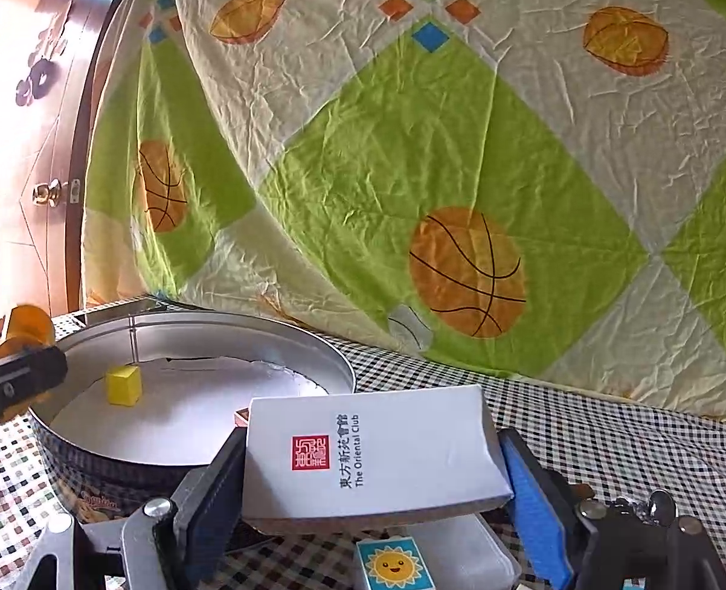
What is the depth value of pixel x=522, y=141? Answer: Depth: 15.4 inches.
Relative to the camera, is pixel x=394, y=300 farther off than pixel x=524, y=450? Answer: Yes.
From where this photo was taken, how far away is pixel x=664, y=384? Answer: The depth is 14.8 inches.
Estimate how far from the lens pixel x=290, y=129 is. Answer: It's about 18.7 inches away.
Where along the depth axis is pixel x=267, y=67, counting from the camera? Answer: It's 18.3 inches away.
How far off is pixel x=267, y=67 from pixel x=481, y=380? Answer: Best guess: 21.2 inches.
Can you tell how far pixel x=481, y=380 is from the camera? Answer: It's 17.9 inches away.
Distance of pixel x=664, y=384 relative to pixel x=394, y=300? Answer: It comes to 16.1 inches.
